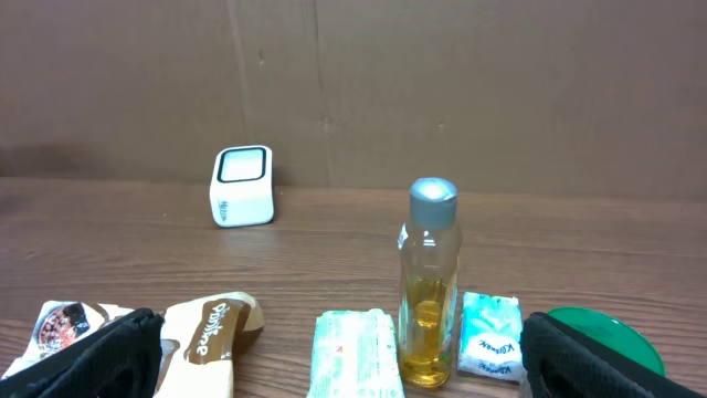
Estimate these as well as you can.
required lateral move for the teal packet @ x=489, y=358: right
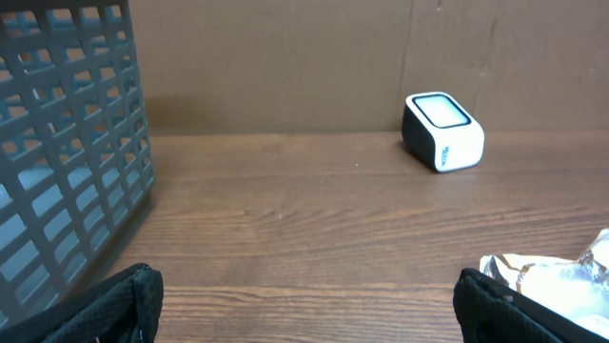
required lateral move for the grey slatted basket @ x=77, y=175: left
